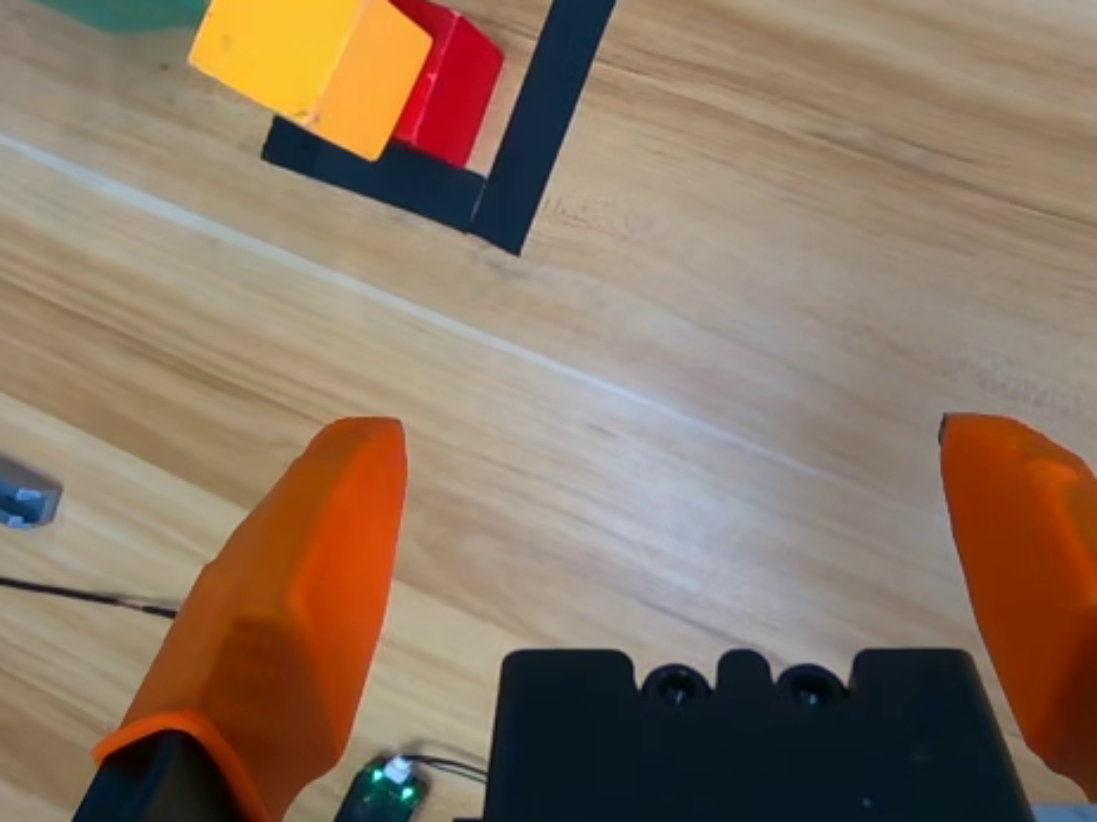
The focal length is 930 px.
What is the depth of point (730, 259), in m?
0.293
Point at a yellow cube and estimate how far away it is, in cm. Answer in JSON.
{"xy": [297, 34], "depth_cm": 23.1}
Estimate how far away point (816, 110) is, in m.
0.285
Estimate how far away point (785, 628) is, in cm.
29.5
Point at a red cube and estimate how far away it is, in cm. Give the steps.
Location: (439, 126)
Endpoints: (399, 137), (445, 8)
Size in pixels = sqrt((445 - 399)^2 + (137 - 8)^2) = 137 px
True size ≈ 3.9 cm
Distance = focal length * true size / size in pixels = 930 * 3.9 / 137 = 26.5 cm
